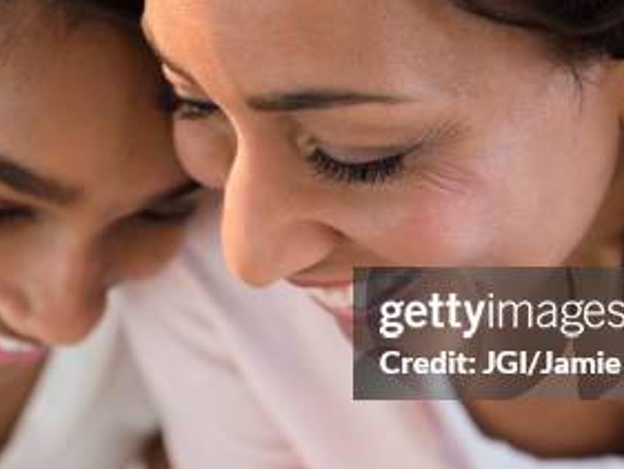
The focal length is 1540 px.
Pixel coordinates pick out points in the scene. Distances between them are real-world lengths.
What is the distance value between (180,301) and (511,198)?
1.05ft

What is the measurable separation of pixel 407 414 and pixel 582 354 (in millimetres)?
132

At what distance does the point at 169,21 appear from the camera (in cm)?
64

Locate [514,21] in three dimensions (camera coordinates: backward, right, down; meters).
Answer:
(-0.62, 0.08, -0.09)

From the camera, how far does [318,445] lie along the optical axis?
935 mm

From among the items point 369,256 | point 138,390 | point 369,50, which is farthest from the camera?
point 138,390

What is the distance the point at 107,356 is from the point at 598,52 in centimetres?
47

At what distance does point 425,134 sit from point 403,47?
0.16ft

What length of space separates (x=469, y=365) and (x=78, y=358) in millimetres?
281

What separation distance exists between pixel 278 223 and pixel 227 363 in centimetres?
29

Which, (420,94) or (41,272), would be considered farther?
(41,272)

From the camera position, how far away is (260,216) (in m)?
0.69

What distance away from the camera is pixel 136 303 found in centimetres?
98

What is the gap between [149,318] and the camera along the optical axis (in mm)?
975

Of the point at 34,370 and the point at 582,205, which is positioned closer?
the point at 582,205

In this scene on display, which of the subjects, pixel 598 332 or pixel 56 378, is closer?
pixel 598 332

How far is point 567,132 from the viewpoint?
2.22 ft

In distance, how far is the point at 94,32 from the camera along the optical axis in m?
0.74

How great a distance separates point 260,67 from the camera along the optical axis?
63cm

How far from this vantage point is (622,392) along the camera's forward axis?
2.79ft

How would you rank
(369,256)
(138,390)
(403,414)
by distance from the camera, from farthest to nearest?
(138,390), (403,414), (369,256)

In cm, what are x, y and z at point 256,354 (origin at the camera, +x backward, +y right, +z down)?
(-94, -3, 7)

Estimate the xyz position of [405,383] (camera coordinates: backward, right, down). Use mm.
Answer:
(-872, 52, 83)
